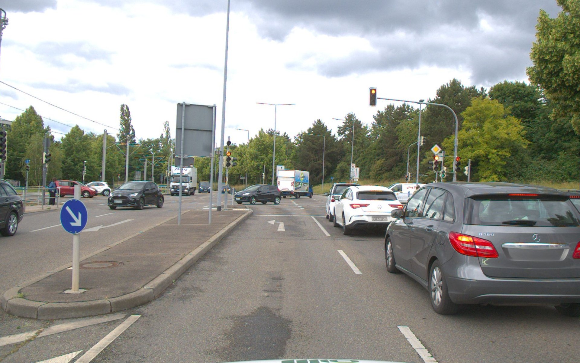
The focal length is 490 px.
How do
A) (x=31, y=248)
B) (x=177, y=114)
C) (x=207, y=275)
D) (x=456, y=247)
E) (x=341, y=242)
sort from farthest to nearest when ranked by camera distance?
(x=177, y=114), (x=341, y=242), (x=31, y=248), (x=207, y=275), (x=456, y=247)

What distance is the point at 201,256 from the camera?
9566 mm

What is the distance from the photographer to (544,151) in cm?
6711

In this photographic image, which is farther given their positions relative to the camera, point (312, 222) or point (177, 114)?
point (312, 222)

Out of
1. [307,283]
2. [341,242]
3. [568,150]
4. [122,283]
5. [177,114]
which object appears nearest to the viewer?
[122,283]

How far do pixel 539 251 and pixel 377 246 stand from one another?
6.80 m

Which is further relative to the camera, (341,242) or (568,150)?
(568,150)

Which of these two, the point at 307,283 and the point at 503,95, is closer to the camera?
the point at 307,283

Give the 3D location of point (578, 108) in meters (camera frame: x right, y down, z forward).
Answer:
(9.53, -2.25, 16.41)

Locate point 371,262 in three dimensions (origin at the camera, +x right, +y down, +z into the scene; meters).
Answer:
(1.51, 1.56, 9.55)

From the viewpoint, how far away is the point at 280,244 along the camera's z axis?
39.5ft

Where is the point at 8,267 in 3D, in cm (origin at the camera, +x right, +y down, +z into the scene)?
(-500, 147, 852)

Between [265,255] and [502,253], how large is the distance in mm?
6081

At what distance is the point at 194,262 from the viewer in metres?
8.78

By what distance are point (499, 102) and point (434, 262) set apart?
8024cm

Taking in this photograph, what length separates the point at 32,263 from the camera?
8923 millimetres

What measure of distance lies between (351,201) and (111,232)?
23.3 feet

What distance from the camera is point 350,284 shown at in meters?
7.35

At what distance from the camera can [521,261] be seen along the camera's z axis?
531 cm

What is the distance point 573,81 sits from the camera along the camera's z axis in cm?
1508

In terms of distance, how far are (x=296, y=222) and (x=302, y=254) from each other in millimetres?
8527

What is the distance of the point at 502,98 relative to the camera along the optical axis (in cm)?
7962

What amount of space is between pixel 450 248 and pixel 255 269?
4.15m
